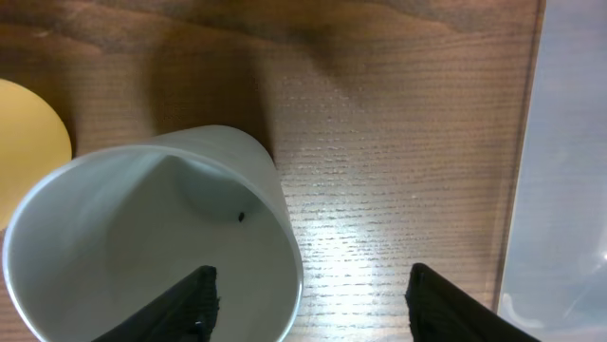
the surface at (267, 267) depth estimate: 5 in
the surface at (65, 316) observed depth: 3 in
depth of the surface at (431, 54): 6 in
